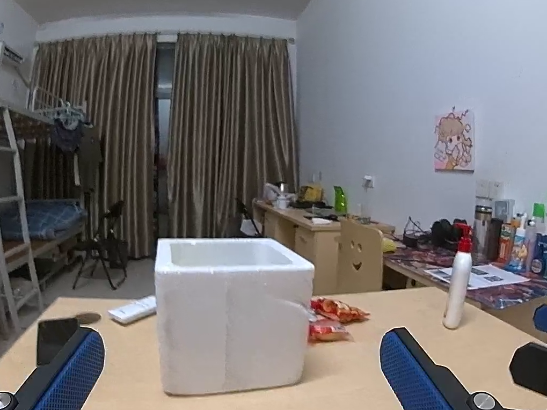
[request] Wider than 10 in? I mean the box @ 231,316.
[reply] no
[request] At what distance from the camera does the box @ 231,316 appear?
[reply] The box @ 231,316 lies at roughly 35.3 cm from the camera.
